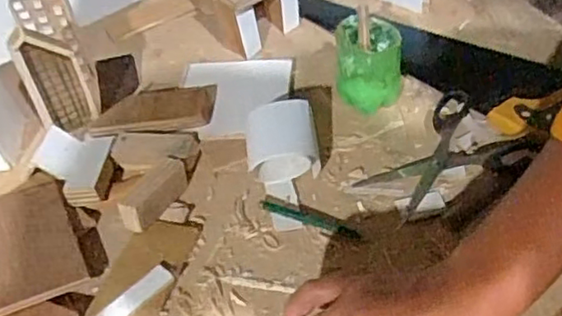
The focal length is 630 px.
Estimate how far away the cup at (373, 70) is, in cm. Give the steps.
Edges: (363, 13), (365, 115)
Real span ≈ 9.0 cm
Span in pixels = sqrt((365 - 363)^2 + (115 - 13)^2) = 102 px
Distance from the camera = focal length * real span / span in pixels = 630 * 9.0 / 102 = 55.6 cm
